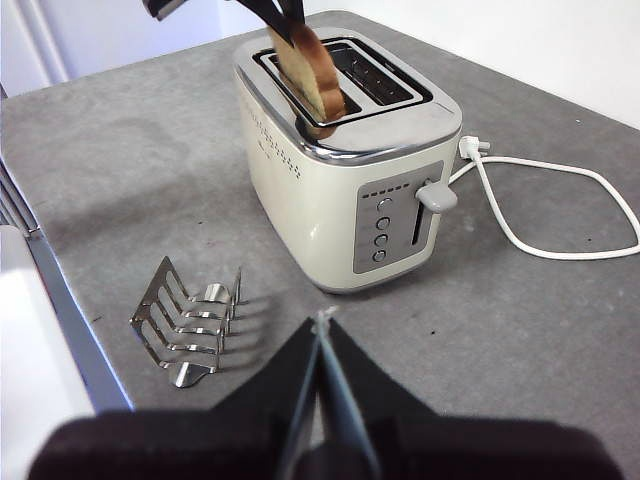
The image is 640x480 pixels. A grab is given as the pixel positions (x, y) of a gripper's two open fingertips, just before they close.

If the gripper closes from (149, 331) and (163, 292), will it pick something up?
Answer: No

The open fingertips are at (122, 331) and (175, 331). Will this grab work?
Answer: Yes

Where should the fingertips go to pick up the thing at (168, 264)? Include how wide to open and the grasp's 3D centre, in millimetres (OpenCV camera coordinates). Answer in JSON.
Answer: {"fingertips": [[131, 305], [186, 306]], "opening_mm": 51, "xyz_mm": [-156, 62, 418]}

